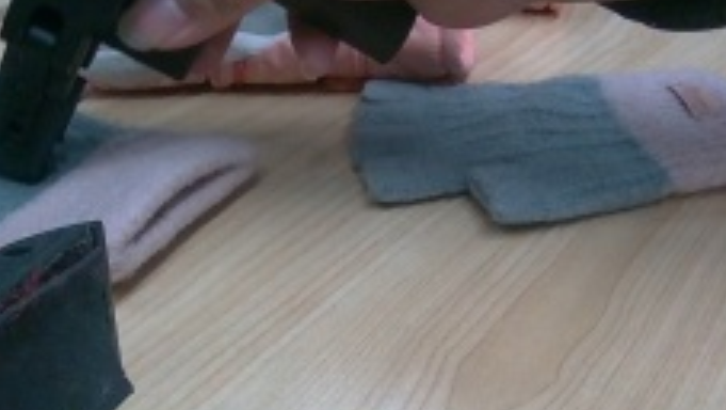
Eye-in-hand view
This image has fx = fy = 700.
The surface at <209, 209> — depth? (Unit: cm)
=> 24 centimetres.
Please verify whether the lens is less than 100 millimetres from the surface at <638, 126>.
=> No.
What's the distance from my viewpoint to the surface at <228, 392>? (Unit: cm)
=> 17 centimetres.
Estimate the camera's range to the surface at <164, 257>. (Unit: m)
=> 0.22 metres.
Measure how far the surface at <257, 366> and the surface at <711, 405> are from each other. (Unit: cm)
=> 11 centimetres.
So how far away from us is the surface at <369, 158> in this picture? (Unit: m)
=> 0.26 metres.
